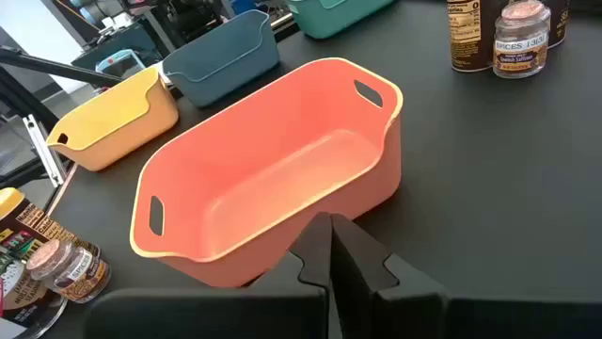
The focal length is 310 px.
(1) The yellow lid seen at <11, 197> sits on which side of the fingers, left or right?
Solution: Left, that's it.
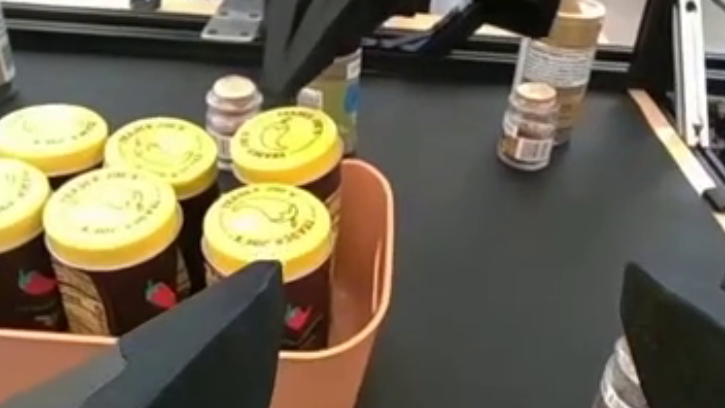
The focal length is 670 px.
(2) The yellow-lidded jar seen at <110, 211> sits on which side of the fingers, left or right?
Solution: Left, that's it.
